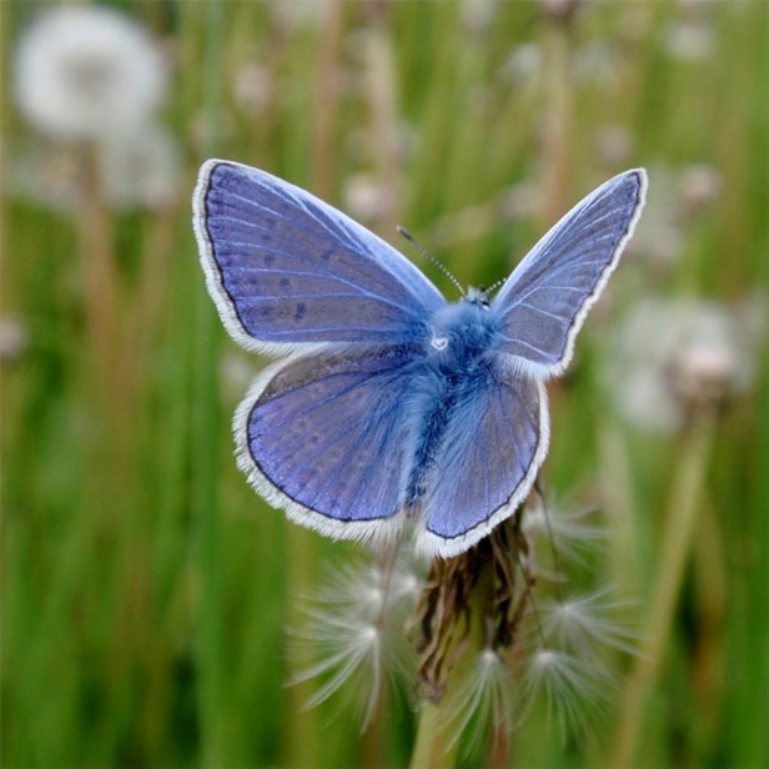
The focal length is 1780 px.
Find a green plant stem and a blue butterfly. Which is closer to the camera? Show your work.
Green plant stem: pixel (664, 590), depth ≈ 15.8 cm
Blue butterfly: pixel (394, 360), depth ≈ 13.2 cm
Depths: 13.2 < 15.8
Answer: blue butterfly
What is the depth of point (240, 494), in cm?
19.3
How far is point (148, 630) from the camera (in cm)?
19.0
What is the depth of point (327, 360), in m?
0.130
